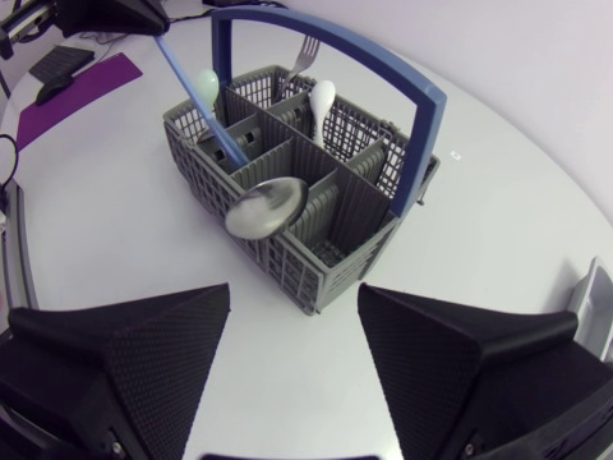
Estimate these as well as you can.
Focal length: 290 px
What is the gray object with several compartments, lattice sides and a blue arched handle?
It is a cutlery basket.
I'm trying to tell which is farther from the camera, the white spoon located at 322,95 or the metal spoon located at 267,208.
white spoon
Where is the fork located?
The fork is in one of the compartments of the gray divided container.
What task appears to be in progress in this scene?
Sorting utensils into a holder
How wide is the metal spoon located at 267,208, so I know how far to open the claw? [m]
0.026
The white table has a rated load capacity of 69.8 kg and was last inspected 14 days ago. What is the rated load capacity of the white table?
69.8 kg
